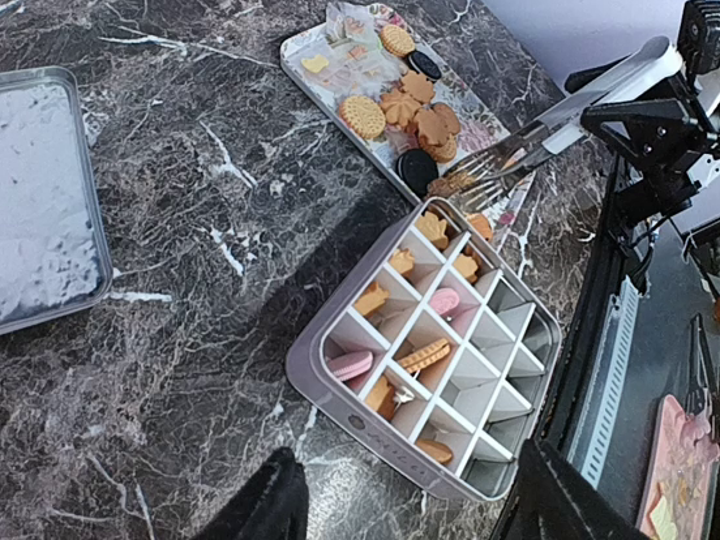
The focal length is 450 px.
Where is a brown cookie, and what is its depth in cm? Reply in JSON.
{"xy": [416, 84], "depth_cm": 47.4}
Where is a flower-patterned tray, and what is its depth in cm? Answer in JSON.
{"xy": [483, 129], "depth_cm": 54.1}
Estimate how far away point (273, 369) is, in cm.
28.4
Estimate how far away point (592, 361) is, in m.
0.493
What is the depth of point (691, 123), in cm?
27.7
